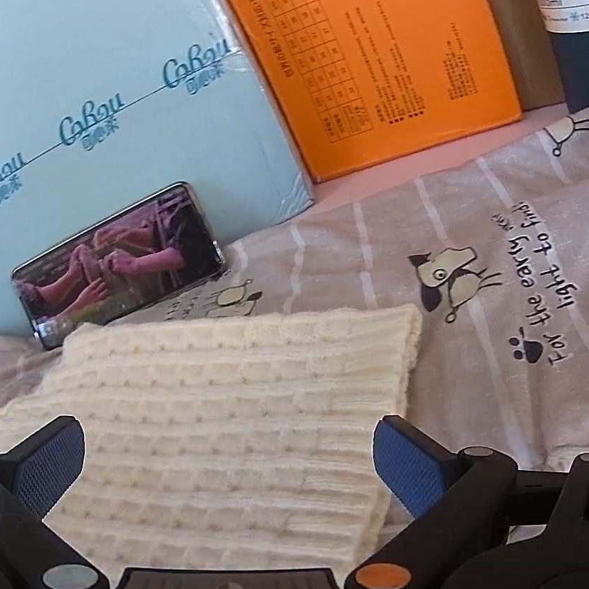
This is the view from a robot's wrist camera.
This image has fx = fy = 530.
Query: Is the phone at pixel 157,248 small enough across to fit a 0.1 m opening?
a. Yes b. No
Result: a.
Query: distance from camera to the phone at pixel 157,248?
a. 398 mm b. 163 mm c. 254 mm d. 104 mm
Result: a.
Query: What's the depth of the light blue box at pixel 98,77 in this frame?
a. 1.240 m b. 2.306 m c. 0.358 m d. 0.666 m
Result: c.
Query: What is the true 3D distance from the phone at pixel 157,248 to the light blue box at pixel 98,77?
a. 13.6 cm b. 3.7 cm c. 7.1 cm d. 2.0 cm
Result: a.
